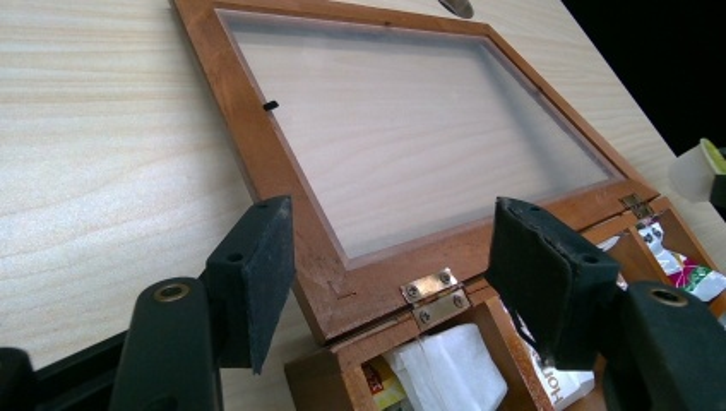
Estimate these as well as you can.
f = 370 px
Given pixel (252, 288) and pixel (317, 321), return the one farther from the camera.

pixel (317, 321)

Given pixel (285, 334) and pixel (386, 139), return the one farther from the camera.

pixel (386, 139)

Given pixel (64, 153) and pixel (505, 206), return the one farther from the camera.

pixel (64, 153)

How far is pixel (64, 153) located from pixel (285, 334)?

11.0 cm

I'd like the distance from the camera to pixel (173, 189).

15.4 cm

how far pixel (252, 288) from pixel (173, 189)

10.4 cm

